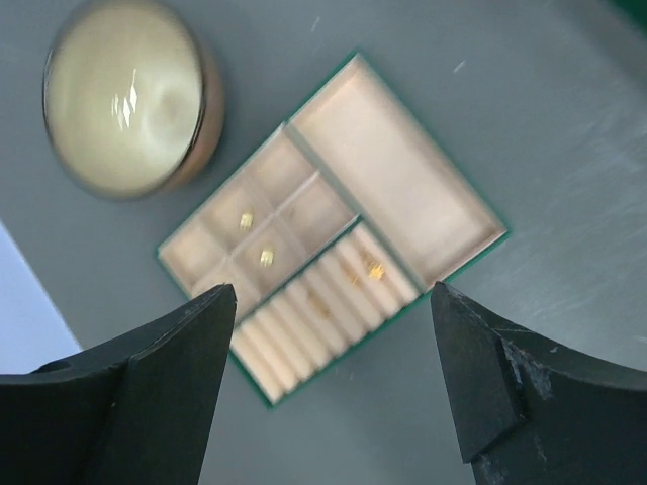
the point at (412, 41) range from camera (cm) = 26.4
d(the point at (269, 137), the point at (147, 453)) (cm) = 24.8
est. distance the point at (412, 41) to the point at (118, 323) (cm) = 33.7
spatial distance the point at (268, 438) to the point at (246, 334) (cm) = 8.8
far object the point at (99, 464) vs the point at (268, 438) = point at (268, 438)
